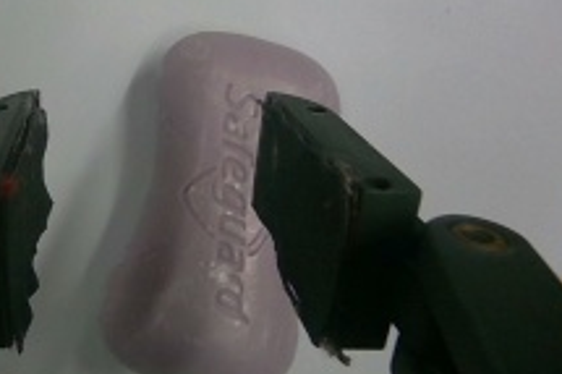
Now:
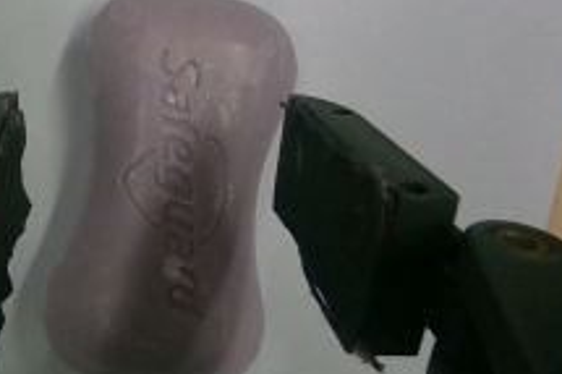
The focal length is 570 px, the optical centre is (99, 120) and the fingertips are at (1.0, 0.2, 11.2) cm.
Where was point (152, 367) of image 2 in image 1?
[197, 366]
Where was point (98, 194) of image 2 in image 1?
[159, 204]
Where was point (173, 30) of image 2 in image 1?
[237, 68]
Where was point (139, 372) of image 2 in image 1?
[185, 371]
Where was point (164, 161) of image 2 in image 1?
[222, 180]
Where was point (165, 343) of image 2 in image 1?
[211, 345]
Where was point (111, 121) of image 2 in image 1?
[175, 142]
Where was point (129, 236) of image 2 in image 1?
[184, 242]
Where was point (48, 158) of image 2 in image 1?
[112, 171]
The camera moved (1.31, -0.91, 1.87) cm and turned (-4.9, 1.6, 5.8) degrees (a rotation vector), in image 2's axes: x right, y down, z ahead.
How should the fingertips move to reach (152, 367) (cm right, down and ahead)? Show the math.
In image 1: (197, 366)
Lens distortion: small
With the camera's turn undone = (197, 366) rotated by (4.9, -1.6, -5.8) degrees = (199, 299)
Parallax in y = 299 - 367 = -68 px
Pixels from centre = 299 - 120 = 179 px
Depth = (focal length × move down - pixels from centre × move ahead) / parallax = (570 × (-0.91) - 179 × 1.87) / (-68) = (-518.7 - 334.73) / (-68) = -853.43 / (-68) = 12.6 cm
Right of the camera = (x - centre x) × depth / focal length = (152 - 99) × 12.6 / 570 = 1.2 cm
Down from the camera = (y - centre y) × depth / focal length = (367 - 120) × 12.6 / 570 = 5.5 cm
From the fingertips = (right, down, depth) - fingertips = (1.2, 5.5, 12.6) - (1.0, 0.2, 11.2) = (0.2, 5.3, 1.4) cm
Between the fingers? no
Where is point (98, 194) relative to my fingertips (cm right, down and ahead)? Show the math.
In image 1: (159, 204)
Lens distortion: small
With the camera's turn undone = (159, 204) rotated by (4.9, -1.6, -5.8) degrees = (148, 149)
Parallax in x = 148 - 98 = 50 px
Pixels from centre = 148 - 99 = 49 px
Depth = (focal length × move right - pixels from centre × move ahead) / parallax = (570 × 1.31 - 49 × 1.87) / 50 = (746.7 - 91.63) / 50 = 655.07 / 50 = 13.1 cm
Right of the camera = (x - centre x) × depth / focal length = (98 - 99) × 13.1 / 570 = 0.0 cm
Down from the camera = (y - centre y) × depth / focal length = (194 - 120) × 13.1 / 570 = 1.7 cm
From the fingertips = (right, down, depth) - fingertips = (0.0, 1.7, 13.1) - (1.0, 0.2, 11.2) = (-1.0, 1.5, 1.9) cm
Between the fingers? no
